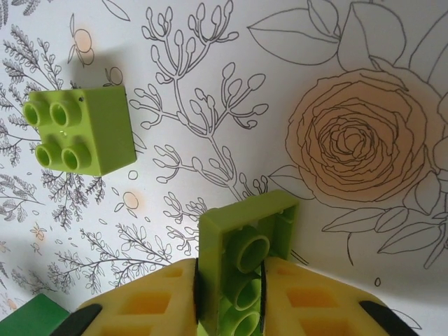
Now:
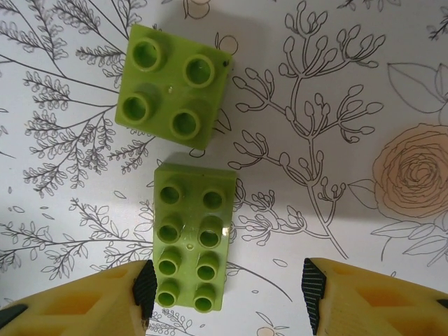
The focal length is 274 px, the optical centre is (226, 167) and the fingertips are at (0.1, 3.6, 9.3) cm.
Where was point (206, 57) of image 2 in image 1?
[56, 102]
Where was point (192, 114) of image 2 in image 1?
[71, 150]
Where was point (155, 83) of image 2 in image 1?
[52, 132]
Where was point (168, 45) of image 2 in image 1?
[44, 101]
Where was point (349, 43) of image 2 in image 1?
[201, 25]
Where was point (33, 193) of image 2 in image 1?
[61, 228]
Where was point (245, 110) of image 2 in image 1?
[149, 127]
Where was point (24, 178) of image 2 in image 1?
[54, 218]
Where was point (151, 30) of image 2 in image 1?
[36, 93]
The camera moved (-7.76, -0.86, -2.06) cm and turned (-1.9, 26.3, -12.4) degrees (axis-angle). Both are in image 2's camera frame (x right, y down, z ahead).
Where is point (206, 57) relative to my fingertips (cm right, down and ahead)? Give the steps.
Same point in image 1: (56, 102)
Lens distortion: small
With the camera's turn undone = (56, 102) rotated by (1.9, -26.3, 12.4) degrees = (-180, -24)
Parallax in x = -180 − 206 = -386 px
Pixels from centre = -180 − 226 = -406 px
Depth = (focal length × move right − pixels from centre × move ahead) ÷ parallax = (274 × (-7.76) − (-406) × (-2.06)) ÷ (-386) = (-2126.24 − 836.36) ÷ (-386) = -2962.6 ÷ (-386) = 7.7 cm
Right of the camera = (x − centre x) × depth ÷ focal length = (206 − 226) × 7.7 ÷ 274 = -0.6 cm
Down from the camera = (y − centre y) × depth ÷ focal length = (57 − 167) × 7.7 ÷ 274 = -3.1 cm
Offset = (right, down, depth) − fingertips = (-0.6, -3.1, 7.7) − (0.1, 3.6, 9.3) = (-0.7, -6.7, -1.6) cm
Between the fingers? no
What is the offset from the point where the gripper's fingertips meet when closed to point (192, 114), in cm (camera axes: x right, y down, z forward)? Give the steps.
Same point in image 1: (71, 150)
Lens distortion: small
With the camera's turn undone = (71, 150) rotated by (1.9, -26.3, 12.4) degrees = (-162, 59)
Parallax in x = -162 − 192 = -354 px
Pixels from centre = -162 − 226 = -388 px
Depth = (focal length × move right − pixels from centre × move ahead) ÷ parallax = (274 × (-7.76) − (-388) × (-2.06)) ÷ (-354) = (-2126.24 − 799.28) ÷ (-354) = -2925.52 ÷ (-354) = 8.3 cm
Right of the camera = (x − centre x) × depth ÷ focal length = (192 − 226) × 8.3 ÷ 274 = -1.0 cm
Down from the camera = (y − centre y) × depth ÷ focal length = (114 − 167) × 8.3 ÷ 274 = -1.6 cm
Offset = (right, down, depth) − fingertips = (-1.0, -1.6, 8.3) − (0.1, 3.6, 9.3) = (-1.1, -5.2, -1.0) cm
Between the fingers? no
